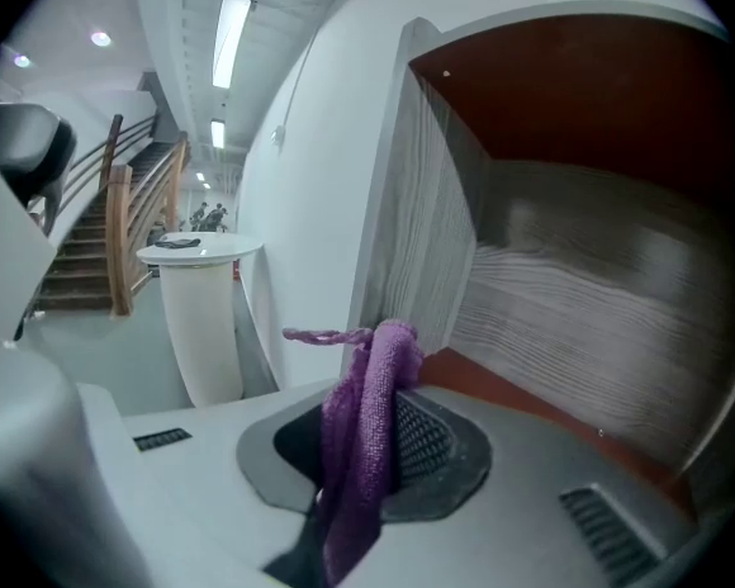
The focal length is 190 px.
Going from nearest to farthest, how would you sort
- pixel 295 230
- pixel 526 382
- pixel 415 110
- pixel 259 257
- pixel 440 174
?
pixel 415 110 < pixel 440 174 < pixel 526 382 < pixel 295 230 < pixel 259 257

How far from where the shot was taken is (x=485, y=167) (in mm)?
137

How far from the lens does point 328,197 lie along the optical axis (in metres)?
0.384

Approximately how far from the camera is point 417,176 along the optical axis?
93 millimetres

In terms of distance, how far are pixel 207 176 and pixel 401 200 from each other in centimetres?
531.4

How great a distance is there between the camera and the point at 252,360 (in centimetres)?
106.4

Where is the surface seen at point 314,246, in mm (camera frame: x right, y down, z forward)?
(-128, -114, 446)

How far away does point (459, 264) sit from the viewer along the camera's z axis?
6.11 inches

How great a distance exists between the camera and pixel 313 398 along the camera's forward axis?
83mm

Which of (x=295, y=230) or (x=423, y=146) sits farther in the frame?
(x=295, y=230)

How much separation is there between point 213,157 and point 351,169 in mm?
4811

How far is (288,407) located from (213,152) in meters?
4.973

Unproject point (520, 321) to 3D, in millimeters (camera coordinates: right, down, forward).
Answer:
(136, 26, 144)

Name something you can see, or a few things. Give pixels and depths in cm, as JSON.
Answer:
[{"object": "purple woven cloth", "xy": [365, 427], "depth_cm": 8.3}]

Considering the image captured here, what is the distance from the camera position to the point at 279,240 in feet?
2.290

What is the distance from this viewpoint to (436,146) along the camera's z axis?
0.093 meters

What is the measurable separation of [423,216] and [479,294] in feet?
0.361

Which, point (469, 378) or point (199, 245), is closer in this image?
point (469, 378)
